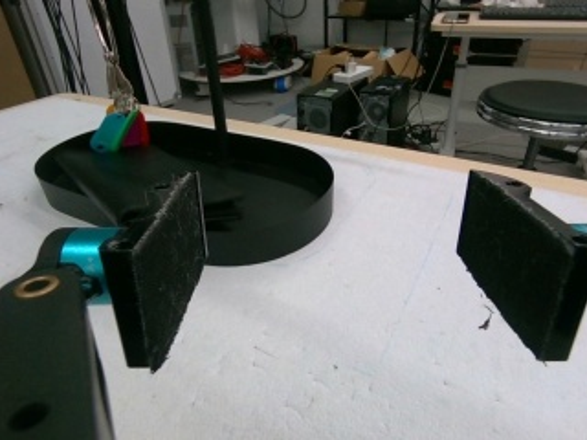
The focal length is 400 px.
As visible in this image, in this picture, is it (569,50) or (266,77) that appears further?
(266,77)

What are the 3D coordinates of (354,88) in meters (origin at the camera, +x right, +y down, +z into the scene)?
(0.273, -0.581, 1.758)

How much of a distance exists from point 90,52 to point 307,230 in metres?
1.588

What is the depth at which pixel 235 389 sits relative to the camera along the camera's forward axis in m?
0.200

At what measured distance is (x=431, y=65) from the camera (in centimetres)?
264.2

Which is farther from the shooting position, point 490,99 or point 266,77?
point 266,77

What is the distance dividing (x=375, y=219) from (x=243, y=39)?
3118 millimetres

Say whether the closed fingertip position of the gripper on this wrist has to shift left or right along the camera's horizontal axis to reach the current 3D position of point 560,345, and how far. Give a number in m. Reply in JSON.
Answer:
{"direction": "right", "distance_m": 0.043}

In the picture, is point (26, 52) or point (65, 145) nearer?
point (65, 145)

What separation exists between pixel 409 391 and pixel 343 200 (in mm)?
187

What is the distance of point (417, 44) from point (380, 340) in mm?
2870

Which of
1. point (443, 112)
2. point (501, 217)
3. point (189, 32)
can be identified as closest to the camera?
point (501, 217)

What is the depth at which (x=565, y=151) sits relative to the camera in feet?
5.781

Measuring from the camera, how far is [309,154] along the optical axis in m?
0.377

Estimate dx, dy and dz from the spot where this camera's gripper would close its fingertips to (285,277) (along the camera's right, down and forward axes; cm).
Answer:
(-1.6, 3.0, 15.7)

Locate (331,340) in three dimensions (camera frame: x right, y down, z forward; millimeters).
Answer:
(21, 67, 222)

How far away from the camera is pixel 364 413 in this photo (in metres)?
0.186

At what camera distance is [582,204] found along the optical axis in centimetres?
33.0

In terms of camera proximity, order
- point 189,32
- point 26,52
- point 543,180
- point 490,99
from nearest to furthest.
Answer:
point 543,180, point 490,99, point 26,52, point 189,32

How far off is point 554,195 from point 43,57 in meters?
1.877

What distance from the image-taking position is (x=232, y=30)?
2953mm

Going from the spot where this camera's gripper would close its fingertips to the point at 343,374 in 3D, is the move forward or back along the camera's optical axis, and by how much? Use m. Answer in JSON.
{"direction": "forward", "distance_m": 0.091}

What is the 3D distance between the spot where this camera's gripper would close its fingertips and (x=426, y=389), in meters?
0.124

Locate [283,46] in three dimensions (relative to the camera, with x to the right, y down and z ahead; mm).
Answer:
(-78, -1366, 3133)

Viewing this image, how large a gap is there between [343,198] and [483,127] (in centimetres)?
213.2

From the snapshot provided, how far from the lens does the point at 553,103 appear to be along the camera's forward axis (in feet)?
2.930

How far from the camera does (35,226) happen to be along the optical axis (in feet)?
1.109
